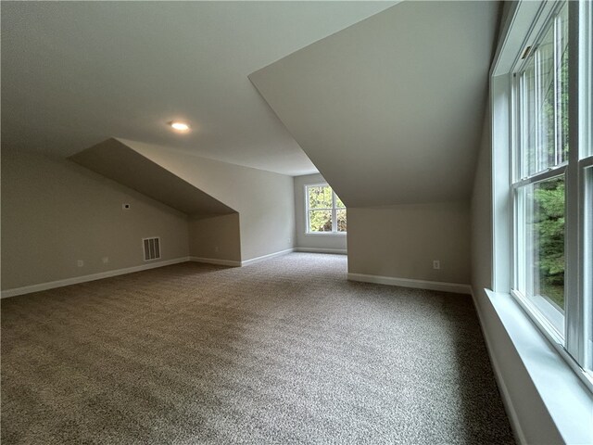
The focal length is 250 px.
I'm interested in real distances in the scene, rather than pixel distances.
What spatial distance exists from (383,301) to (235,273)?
295 cm

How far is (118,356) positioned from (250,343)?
1122mm

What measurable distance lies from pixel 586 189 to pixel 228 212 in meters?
5.42

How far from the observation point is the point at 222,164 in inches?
203

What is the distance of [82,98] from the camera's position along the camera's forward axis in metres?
2.38

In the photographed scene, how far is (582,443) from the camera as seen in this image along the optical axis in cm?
69

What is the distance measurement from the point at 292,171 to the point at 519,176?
5343 millimetres

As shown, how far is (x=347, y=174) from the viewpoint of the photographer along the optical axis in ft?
10.7

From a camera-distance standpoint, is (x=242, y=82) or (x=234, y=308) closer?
(x=242, y=82)

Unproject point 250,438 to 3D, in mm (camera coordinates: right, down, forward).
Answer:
(-242, 1138, 1296)

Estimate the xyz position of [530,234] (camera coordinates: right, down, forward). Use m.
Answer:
(1.44, 0.07, 1.51)

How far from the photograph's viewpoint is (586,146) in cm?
85

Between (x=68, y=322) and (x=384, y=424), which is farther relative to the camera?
(x=68, y=322)

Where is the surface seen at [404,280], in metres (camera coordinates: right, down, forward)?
(1.66, 0.89, 3.77)

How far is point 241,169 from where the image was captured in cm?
561

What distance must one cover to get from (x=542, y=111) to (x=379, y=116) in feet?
3.99

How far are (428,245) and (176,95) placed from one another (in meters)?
3.66

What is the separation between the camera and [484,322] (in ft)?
7.24

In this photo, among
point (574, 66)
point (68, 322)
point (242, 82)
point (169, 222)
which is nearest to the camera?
point (574, 66)

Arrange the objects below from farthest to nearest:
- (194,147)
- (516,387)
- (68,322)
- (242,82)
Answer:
(194,147) > (68,322) > (242,82) > (516,387)

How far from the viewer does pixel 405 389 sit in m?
1.61

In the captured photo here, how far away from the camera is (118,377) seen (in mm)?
1827

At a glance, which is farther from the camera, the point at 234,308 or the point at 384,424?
the point at 234,308
